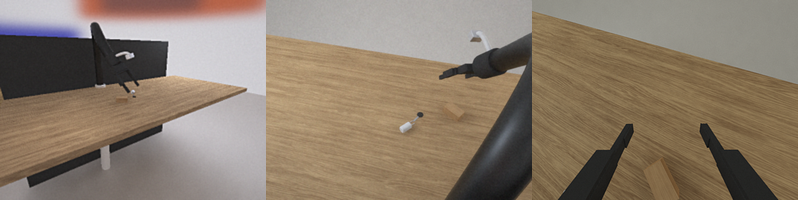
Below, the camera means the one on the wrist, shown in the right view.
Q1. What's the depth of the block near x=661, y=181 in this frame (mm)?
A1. That's 201 mm.

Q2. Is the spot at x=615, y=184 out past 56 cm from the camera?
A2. No.

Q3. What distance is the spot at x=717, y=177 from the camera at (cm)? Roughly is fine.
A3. I'd estimate 22 cm.

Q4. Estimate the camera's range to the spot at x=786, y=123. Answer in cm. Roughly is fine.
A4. Approximately 23 cm.

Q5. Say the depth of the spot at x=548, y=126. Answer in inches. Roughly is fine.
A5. Roughly 12 in from the viewpoint.

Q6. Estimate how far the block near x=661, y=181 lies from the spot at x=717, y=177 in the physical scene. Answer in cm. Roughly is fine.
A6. They're about 11 cm apart.

